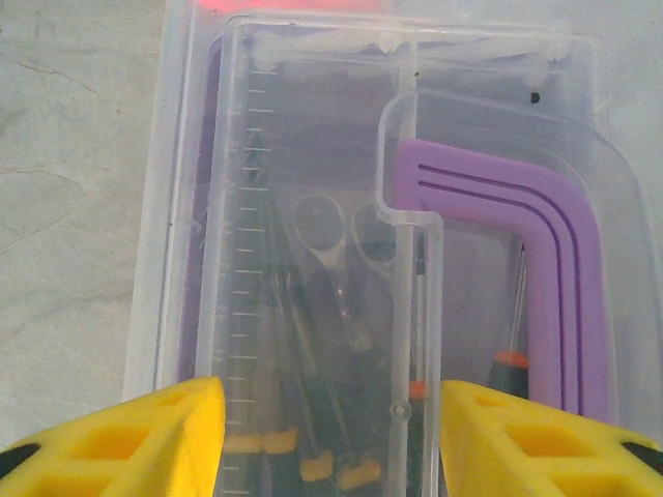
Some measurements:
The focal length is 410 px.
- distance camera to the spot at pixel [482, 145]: 22.2 cm
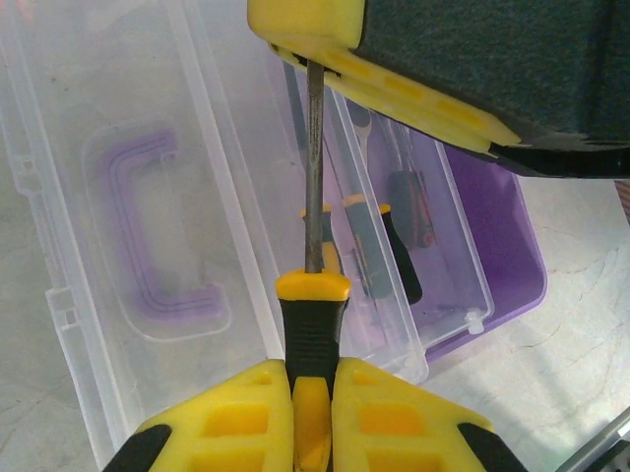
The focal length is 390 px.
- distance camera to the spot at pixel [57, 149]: 24.3 cm
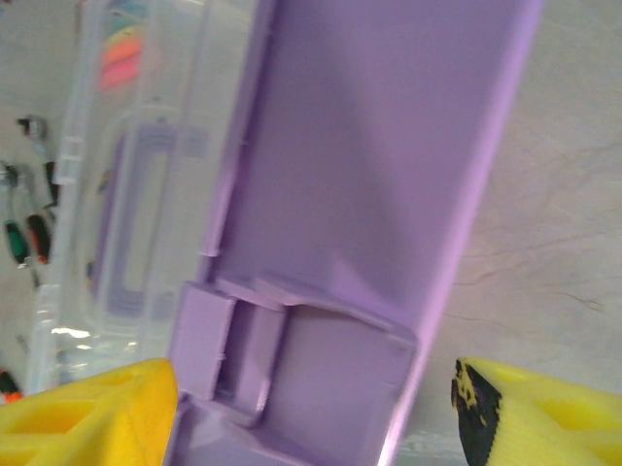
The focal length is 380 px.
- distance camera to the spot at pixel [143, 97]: 37.9 cm
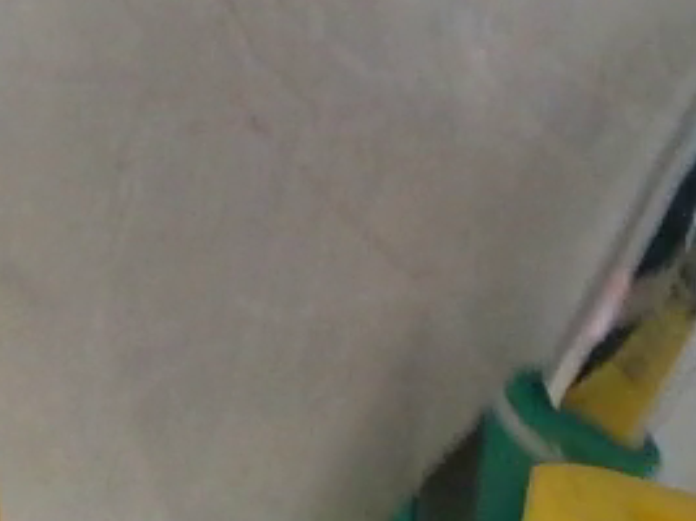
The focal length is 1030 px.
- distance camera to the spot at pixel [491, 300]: 11.5 cm
